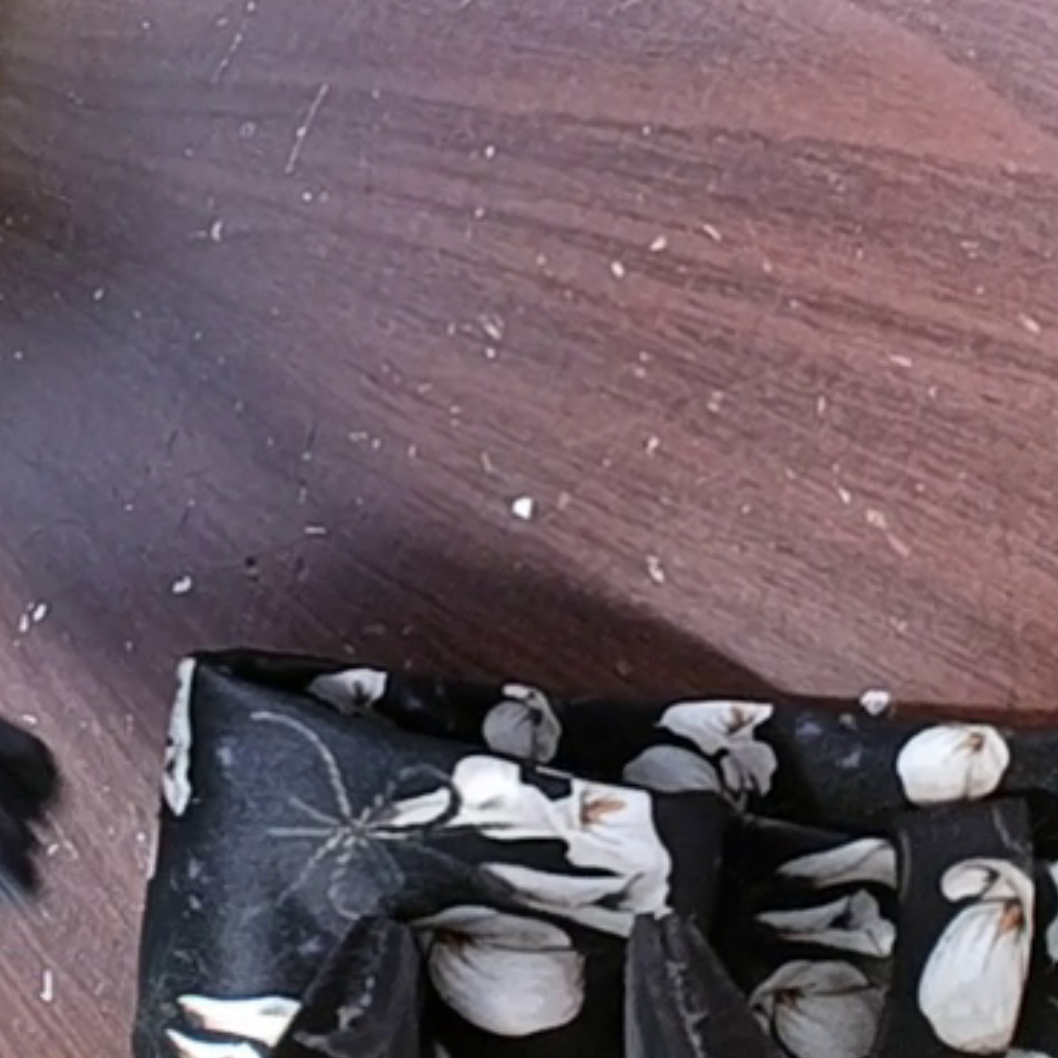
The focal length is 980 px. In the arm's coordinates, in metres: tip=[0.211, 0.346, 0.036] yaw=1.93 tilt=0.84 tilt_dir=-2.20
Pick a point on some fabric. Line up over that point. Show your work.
Fabric: pixel (451, 909)
Spot straight below the gripper: (522, 961)
Error right in the image ~ -0.004 m
Error up in the image ~ 0.007 m
Image right, in the arm's axes = (cos(yaw), sin(yaw)) = (cos(1.93), sin(1.93)) = (-0.352, 0.936)
Image up, in the arm's axes = (-sin(yaw), cos(yaw)) = (-0.936, -0.352)
Move = error right * image right + error up * image up = -0.004 * (-0.352, 0.936) + 0.007 * (-0.936, -0.352) = (-0.005, -0.006) m
New position = tip + move = (0.211, 0.346) + (-0.005, -0.006) = (0.206, 0.340) m
Length of the move = sqrt((-0.005)**2 + (-0.006)**2) = 0.008 m
Lined up before the move (within 0.02 m)? 0.008 < 0.02, so yes
